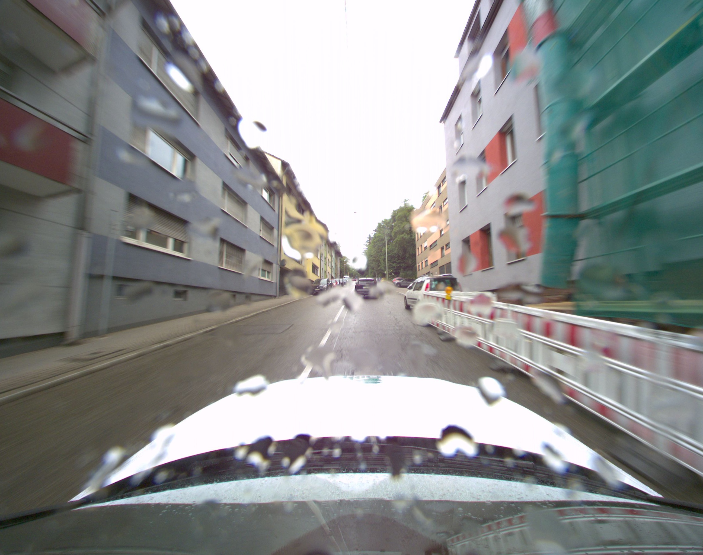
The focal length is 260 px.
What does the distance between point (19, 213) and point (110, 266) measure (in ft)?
6.96

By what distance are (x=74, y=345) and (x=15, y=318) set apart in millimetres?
1164

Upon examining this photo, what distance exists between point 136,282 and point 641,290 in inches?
484

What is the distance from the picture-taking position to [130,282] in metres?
7.67

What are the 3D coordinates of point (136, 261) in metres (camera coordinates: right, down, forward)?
(-6.51, -0.42, 7.77)

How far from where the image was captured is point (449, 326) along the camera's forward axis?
21.7 ft

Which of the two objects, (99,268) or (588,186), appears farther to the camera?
(99,268)

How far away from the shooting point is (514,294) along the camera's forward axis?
9173mm

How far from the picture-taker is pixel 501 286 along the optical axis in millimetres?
9835

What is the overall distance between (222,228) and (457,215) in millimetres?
12035

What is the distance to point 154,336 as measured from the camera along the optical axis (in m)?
6.78

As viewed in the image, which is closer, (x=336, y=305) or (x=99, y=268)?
(x=99, y=268)

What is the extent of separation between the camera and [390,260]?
57.7m

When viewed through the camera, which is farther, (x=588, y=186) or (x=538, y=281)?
(x=538, y=281)

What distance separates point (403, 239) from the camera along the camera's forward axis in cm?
5491

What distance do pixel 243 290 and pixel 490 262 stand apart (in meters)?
12.9

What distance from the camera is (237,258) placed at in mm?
14708

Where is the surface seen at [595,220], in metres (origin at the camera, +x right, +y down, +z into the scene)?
(5.34, -1.22, 5.88)

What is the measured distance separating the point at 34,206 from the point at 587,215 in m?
11.1

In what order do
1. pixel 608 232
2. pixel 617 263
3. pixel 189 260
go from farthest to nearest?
pixel 189 260 → pixel 608 232 → pixel 617 263

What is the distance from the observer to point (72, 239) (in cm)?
598

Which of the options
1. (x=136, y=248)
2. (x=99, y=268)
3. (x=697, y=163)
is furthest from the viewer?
(x=136, y=248)

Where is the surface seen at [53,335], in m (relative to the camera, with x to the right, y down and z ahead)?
(-6.49, 1.25, 5.63)
